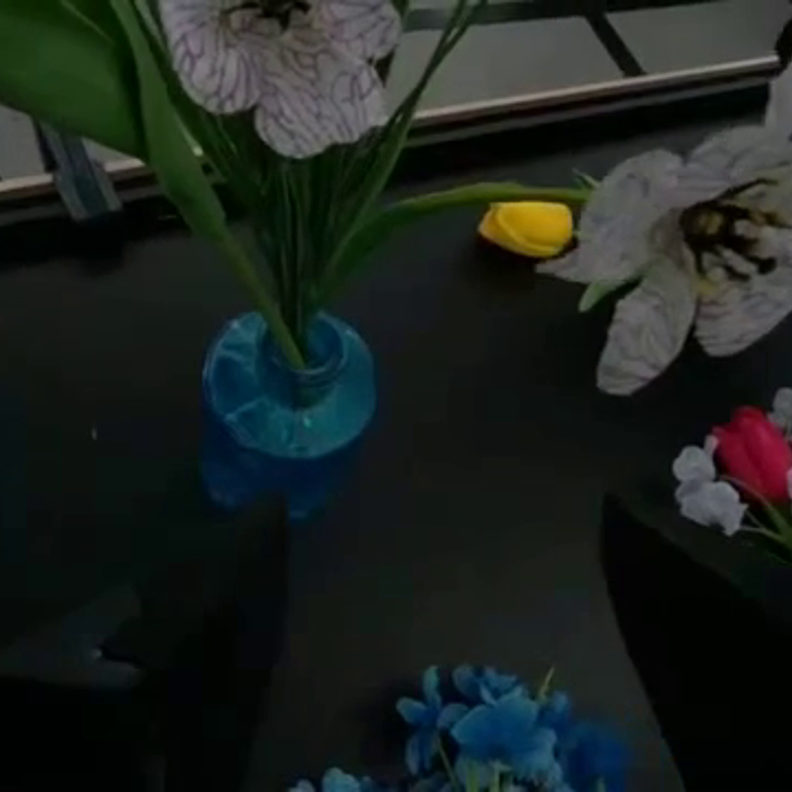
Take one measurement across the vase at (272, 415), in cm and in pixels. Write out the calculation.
Physical size ≈ 5.6 cm
Edges: (206, 414), (371, 418)
Size in the image = √((371 − 206)² + (418 − 414)²) = 165 px
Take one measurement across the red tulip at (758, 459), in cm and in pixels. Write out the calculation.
Physical size ≈ 4.4 cm
Edges: (728, 425), (789, 494)
Size in the image = √((789 − 728)² + (494 − 425)²) = 92 px
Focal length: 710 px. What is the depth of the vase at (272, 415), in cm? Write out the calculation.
Depth = focal length × physical size / size in the image = 710 × 5.6 / 165 = 24.1 cm
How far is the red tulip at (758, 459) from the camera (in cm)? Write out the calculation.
Depth = focal length × physical size / size in the image = 710 × 4.4 / 92 = 34.0 cm
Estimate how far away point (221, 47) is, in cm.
14.2
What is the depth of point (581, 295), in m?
0.41
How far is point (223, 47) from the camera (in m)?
0.14
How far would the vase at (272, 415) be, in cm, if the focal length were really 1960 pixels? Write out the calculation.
Depth = focal length × physical size / size in the image = 1960 × 5.6 / 165 = 66.5 cm
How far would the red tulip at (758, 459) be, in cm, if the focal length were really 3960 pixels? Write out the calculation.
Depth = focal length × physical size / size in the image = 3960 × 4.4 / 92 = 189.4 cm
